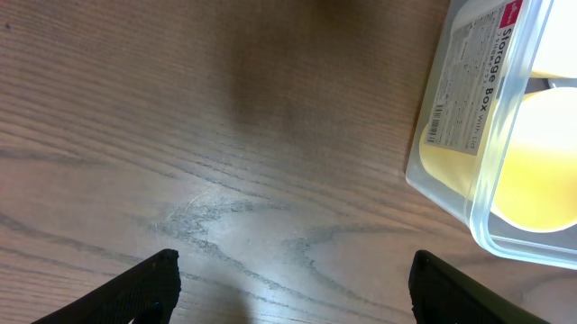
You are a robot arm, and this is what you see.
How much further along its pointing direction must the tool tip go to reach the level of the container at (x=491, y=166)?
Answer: 5 cm from the fingertips.
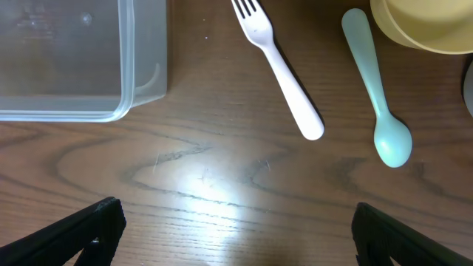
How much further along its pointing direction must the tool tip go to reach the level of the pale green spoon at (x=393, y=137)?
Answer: 14 cm from the fingertips.
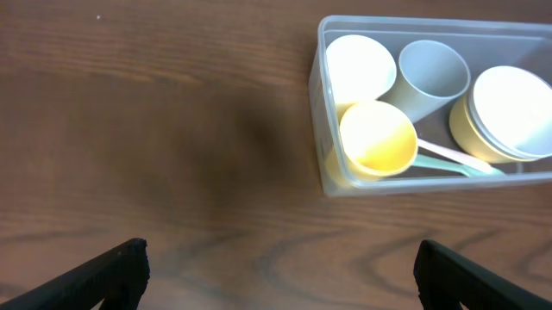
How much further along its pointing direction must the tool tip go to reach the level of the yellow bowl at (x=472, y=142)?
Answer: 24 cm from the fingertips.
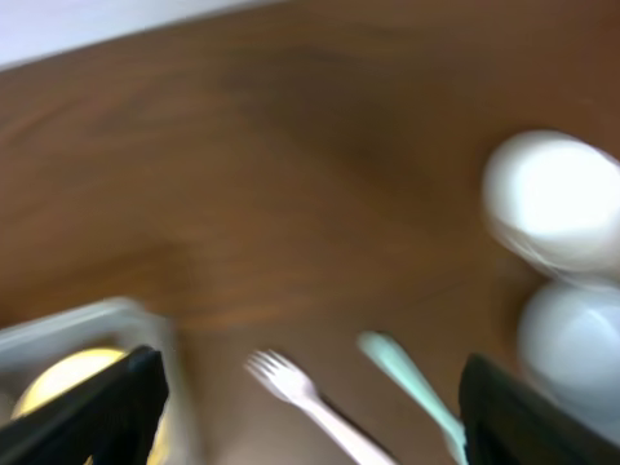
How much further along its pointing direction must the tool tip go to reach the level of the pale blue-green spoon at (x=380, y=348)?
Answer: 23 cm from the fingertips.
